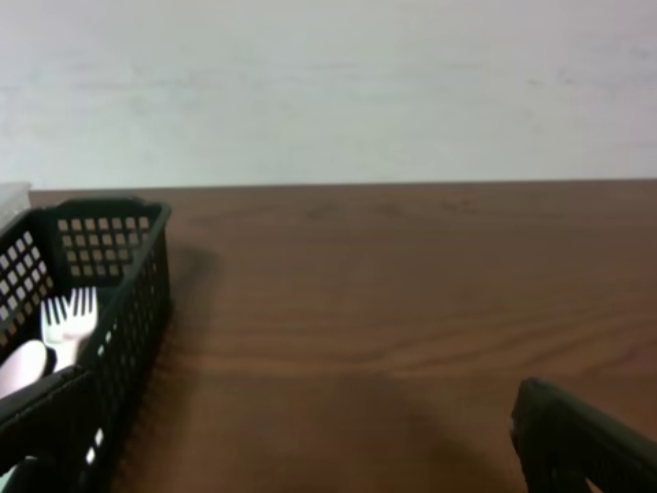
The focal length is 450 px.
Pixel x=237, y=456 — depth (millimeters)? 269 mm
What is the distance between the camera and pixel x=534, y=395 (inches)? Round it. 4 in
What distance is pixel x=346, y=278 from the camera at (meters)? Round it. 0.43 m
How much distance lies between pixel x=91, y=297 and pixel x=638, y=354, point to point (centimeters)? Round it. 43 cm
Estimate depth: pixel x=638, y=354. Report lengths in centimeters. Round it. 34 cm
